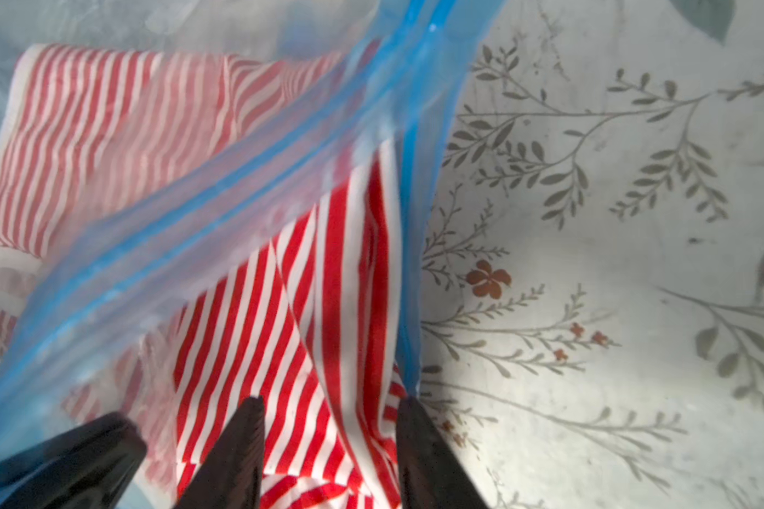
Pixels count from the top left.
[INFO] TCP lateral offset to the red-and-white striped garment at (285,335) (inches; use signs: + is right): -0.9
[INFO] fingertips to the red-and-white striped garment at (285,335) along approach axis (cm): 6.5
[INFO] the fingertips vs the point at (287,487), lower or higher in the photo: higher
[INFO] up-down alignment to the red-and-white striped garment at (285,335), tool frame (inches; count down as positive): 1.4
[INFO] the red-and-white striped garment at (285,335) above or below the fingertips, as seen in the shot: above
